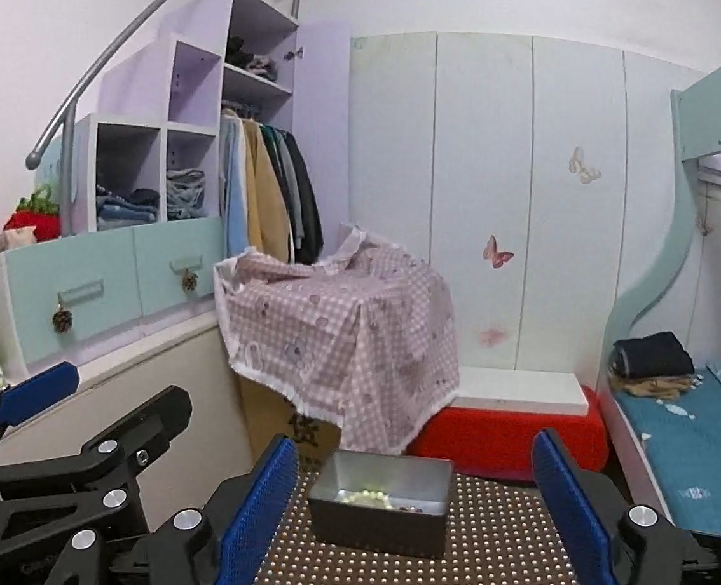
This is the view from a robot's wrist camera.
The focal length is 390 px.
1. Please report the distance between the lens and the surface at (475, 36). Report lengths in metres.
1.39 meters
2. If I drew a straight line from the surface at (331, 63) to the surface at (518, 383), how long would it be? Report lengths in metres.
1.59 meters
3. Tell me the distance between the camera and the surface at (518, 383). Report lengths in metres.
1.45 meters
